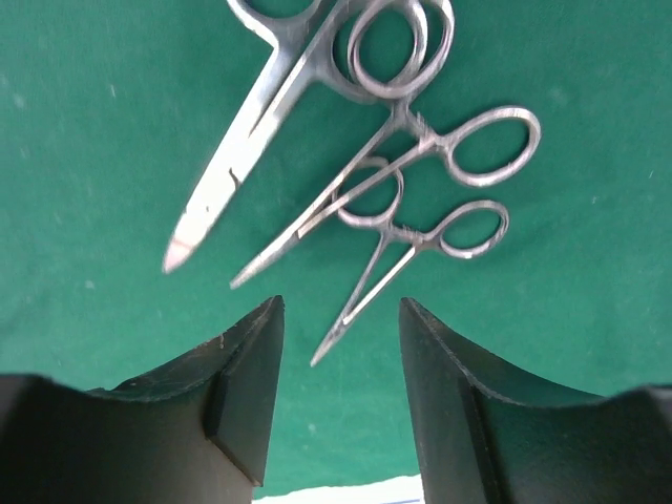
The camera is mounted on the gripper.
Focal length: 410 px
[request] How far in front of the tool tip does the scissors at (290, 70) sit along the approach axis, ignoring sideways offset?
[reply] 0.03 m.
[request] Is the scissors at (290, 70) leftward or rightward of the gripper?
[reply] Left.
